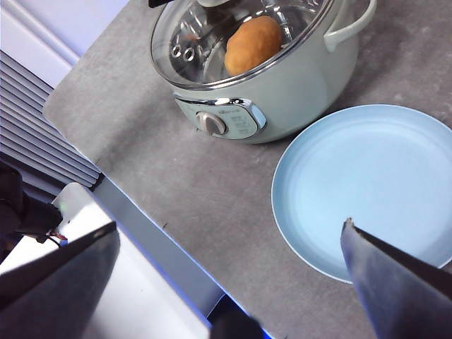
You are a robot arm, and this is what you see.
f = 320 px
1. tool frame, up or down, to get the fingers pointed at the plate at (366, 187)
down
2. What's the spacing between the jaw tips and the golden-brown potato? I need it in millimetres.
about 310 millimeters
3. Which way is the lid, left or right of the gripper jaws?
left
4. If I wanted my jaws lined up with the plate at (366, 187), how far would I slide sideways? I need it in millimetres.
149 millimeters to the right
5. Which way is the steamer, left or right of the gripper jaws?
right
